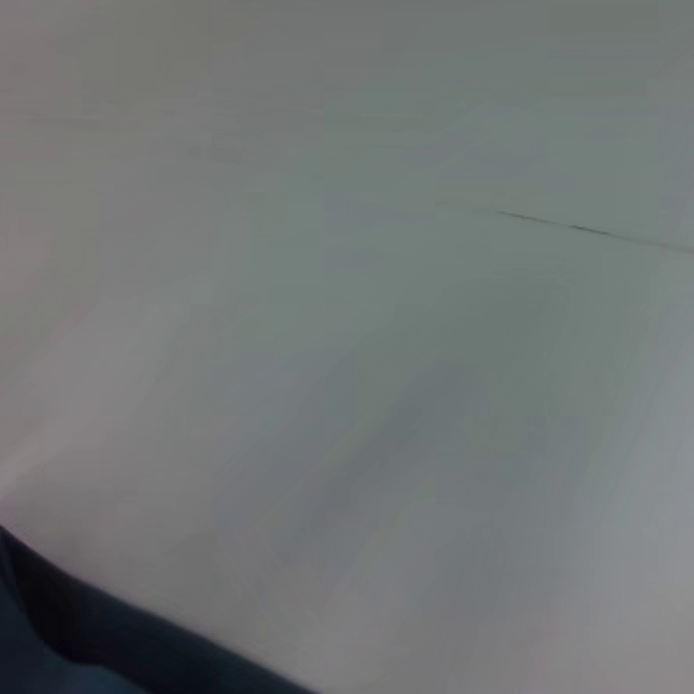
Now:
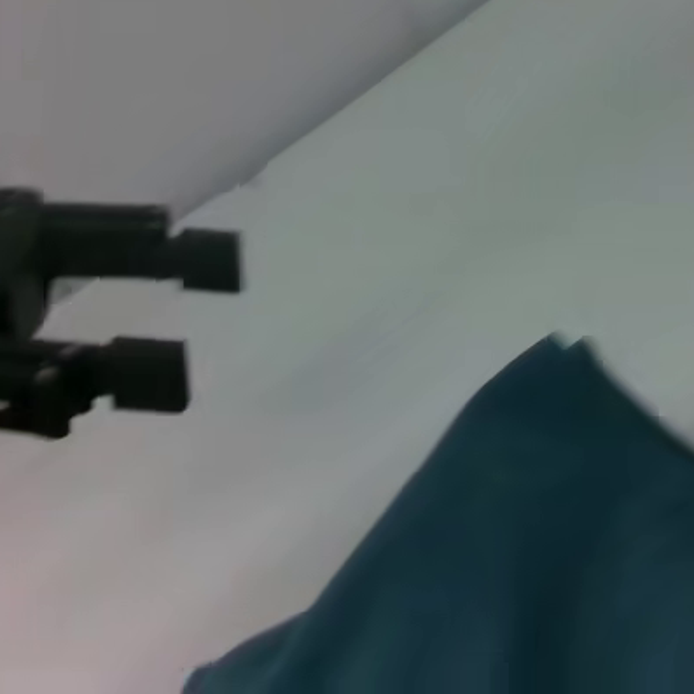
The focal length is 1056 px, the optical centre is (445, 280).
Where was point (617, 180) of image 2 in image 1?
[198, 77]
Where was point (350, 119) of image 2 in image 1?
out of view
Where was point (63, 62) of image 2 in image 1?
out of view
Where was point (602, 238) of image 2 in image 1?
[173, 137]
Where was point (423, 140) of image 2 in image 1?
out of view
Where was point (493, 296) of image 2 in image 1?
[46, 198]
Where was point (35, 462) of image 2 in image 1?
out of view
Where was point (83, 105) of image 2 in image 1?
out of view
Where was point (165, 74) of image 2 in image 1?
out of view
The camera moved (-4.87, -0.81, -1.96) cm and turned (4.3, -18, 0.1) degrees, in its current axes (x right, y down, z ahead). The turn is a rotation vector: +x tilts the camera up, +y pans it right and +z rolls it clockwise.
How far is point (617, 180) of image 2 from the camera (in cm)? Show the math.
Same point in image 1: (198, 77)
Lens distortion: small
Without the rotation = (198, 77) rotated by (-4.3, 18, -0.1) degrees = (535, 163)
Disparity in x = 535 − 617 = -82 px
Pixels from centre = 535 − 445 = 90 px
Depth = (focal length × move right − pixels from centre × move ahead) / disparity = (1056 × (-4.87) − 90 × (-1.96)) / (-82) = (-5142.72 − (-176.4)) / (-82) = -4966.32 / (-82) = 60.6 cm
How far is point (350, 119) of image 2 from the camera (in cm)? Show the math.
Same point in image 1: out of view, so can't triangulate
Depth ≈ 86.0 cm
